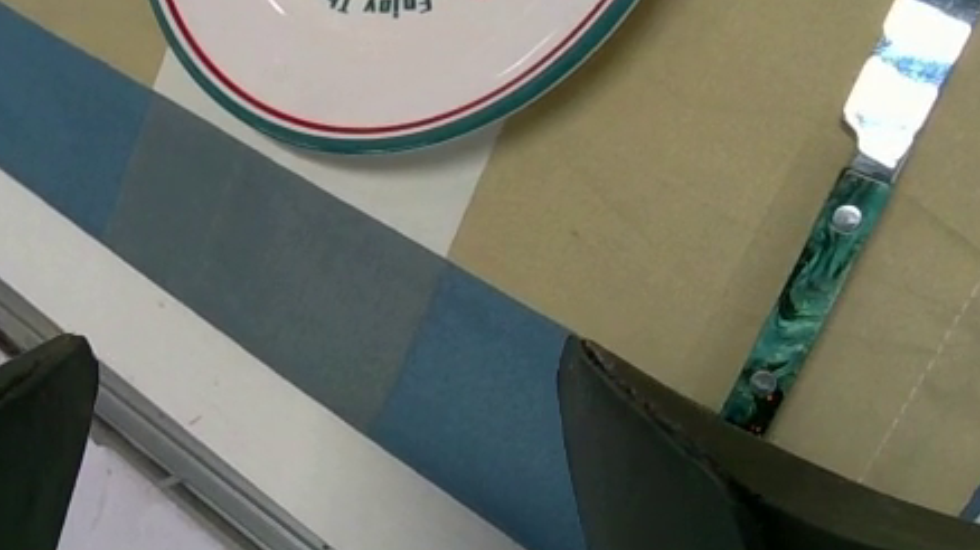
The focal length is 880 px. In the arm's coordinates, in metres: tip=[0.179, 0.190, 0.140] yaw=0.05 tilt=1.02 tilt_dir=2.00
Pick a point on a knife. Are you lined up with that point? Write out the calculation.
Knife: pixel (936, 10)
Going straight down, the gripper lands at: (559, 325)
Gap right in the picture ~ 0.095 m
Gap up in the picture ~ 0.079 m
Picture right, in the arm's axes = (cos(yaw), sin(yaw)) = (cos(0.05), sin(0.05)) = (0.999, 0.050)
Picture up, in the arm's axes = (-sin(yaw), cos(yaw)) = (-0.050, 0.999)
Move = gap right * picture right + gap up * picture up = 0.095 * (0.999, 0.050) + 0.079 * (-0.050, 0.999) = (0.091, 0.084) m
Goal = tip + move = (0.179, 0.190) + (0.091, 0.084) = (0.270, 0.274) m
Length of the move = sqrt(0.091**2 + 0.084**2) = 0.124 m
Lined up (within 0.02 m)? 0.124 >= 0.02, so no
